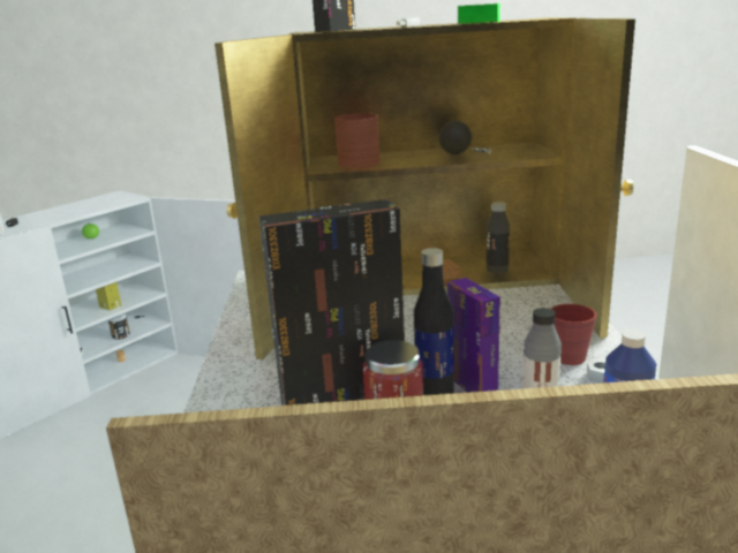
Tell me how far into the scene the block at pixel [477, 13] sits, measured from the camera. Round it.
Around 4 feet
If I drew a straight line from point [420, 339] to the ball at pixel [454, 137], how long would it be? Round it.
Around 2 feet
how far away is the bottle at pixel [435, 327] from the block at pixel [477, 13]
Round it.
Around 2 feet
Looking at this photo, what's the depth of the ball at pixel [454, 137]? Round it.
Around 4 feet
